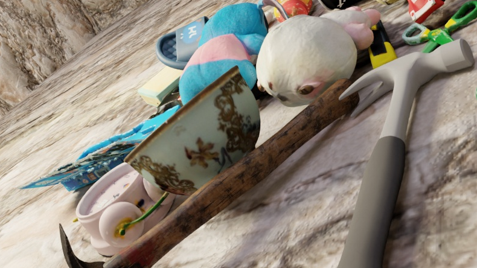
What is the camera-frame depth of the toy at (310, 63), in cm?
67.2
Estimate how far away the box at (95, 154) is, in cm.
88.4
